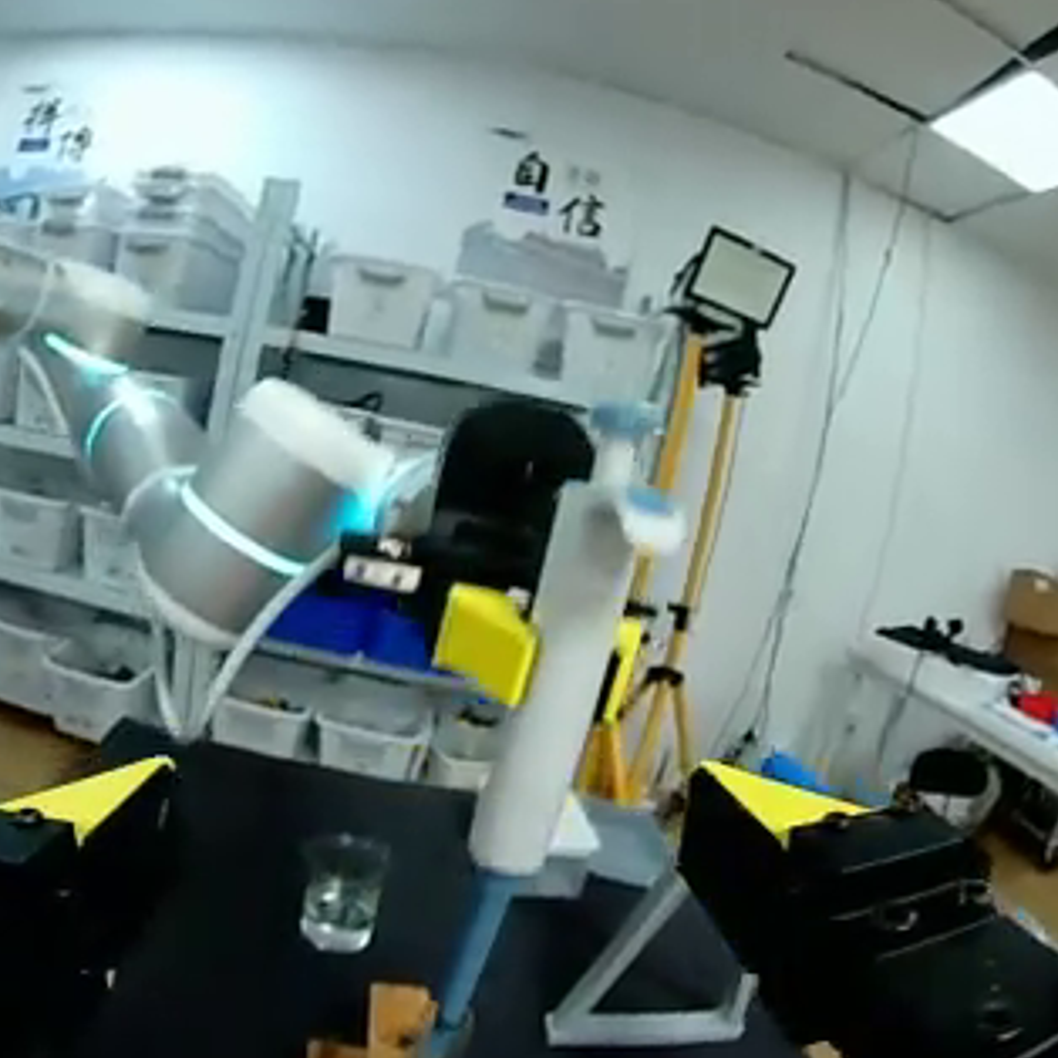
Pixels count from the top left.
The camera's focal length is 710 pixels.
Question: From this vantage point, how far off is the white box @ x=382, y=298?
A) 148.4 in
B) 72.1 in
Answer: B

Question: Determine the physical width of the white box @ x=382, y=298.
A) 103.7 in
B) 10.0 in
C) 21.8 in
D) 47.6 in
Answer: B

